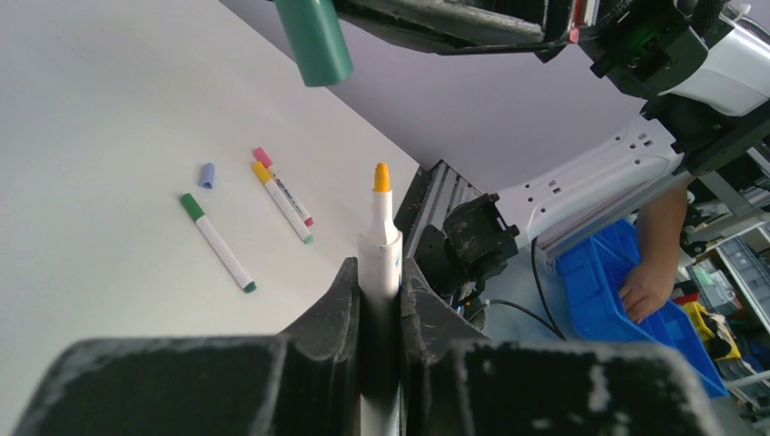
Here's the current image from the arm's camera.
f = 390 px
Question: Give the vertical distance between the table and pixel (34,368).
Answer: about 0.0 centimetres

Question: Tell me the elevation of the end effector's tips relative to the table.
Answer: about 25.1 centimetres

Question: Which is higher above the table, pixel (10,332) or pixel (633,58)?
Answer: pixel (633,58)

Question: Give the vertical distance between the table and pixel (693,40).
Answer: about 37.5 centimetres

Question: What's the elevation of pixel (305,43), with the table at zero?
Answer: about 31.1 centimetres

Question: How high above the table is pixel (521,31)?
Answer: about 33.7 centimetres

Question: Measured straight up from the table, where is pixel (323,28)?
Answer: about 31.6 centimetres

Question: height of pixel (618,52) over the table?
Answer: about 34.8 centimetres

